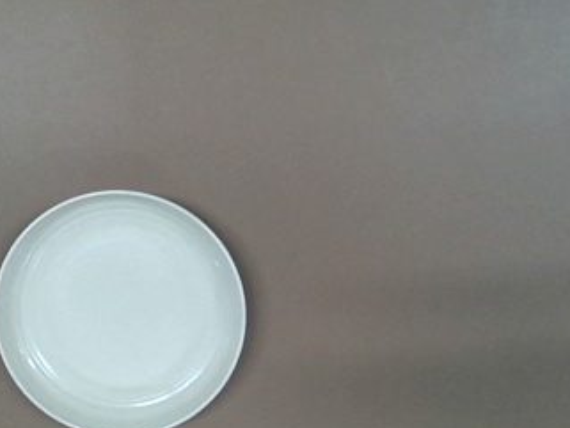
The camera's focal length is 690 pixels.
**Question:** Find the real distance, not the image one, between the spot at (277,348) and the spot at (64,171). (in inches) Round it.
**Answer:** 9

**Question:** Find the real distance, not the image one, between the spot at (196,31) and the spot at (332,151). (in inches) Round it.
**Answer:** 6

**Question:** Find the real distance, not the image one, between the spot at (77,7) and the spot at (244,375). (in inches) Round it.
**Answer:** 13

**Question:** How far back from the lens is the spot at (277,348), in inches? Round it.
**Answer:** 22

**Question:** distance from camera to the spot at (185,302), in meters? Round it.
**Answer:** 0.54

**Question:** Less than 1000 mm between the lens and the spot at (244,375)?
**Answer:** Yes

